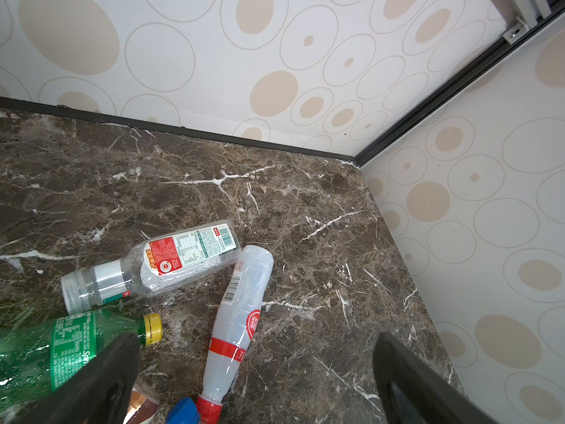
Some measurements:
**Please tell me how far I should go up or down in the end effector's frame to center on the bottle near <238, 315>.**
16.3 cm down

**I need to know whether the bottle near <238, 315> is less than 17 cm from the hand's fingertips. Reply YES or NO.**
NO

